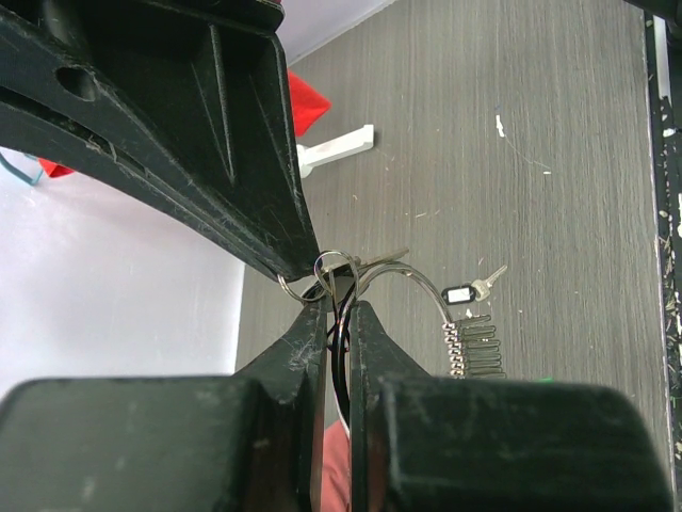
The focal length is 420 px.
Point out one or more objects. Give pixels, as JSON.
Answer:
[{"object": "keyring", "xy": [334, 264]}]

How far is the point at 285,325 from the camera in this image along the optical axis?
751 millimetres

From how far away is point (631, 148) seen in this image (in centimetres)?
41.2

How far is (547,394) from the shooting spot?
35 millimetres

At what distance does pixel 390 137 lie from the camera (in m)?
0.64

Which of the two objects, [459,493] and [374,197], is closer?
[459,493]

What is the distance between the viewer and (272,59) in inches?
5.36

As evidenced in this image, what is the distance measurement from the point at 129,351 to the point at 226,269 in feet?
0.79

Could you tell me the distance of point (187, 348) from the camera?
2.631 ft

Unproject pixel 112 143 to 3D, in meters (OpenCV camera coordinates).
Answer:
(-0.060, -0.030, 0.109)

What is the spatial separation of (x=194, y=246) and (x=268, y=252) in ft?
2.47

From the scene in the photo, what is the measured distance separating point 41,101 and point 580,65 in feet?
1.72

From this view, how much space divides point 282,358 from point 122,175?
73mm

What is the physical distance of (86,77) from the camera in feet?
0.31

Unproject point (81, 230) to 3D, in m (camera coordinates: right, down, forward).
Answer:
(-0.434, -0.046, 0.691)

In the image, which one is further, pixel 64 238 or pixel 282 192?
pixel 64 238

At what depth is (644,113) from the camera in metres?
0.41
